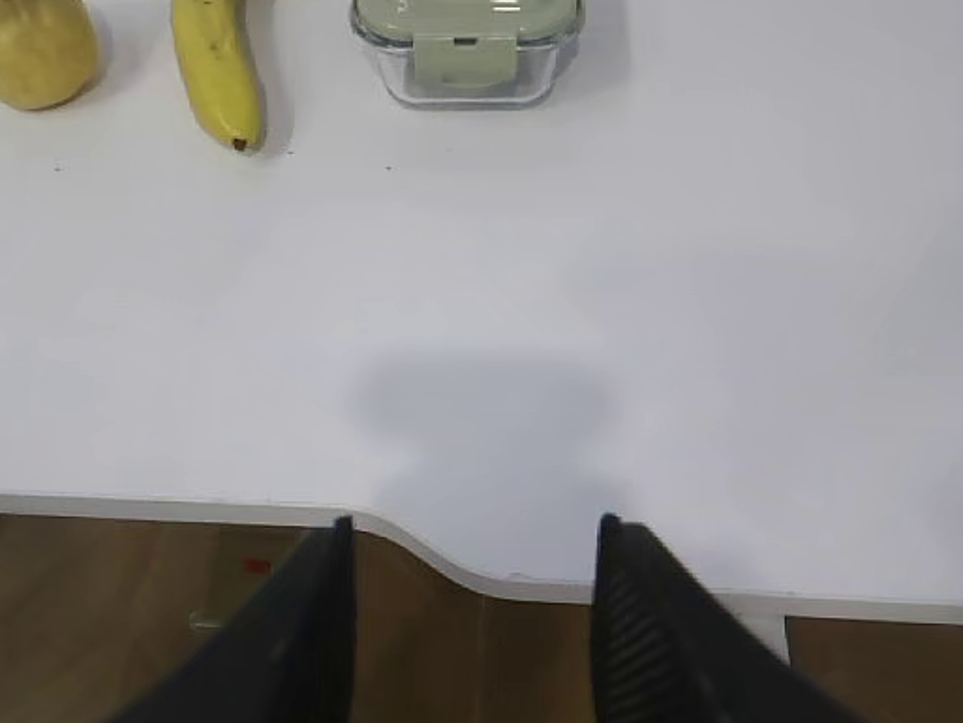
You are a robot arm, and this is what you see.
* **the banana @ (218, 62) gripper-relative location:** 0.110 m to the left, 0.035 m up, 0.360 m forward
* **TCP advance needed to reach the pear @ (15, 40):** 0.362 m
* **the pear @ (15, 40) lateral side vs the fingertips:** Left
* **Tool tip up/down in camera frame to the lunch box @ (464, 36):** Up
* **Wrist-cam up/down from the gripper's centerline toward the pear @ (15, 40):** Up
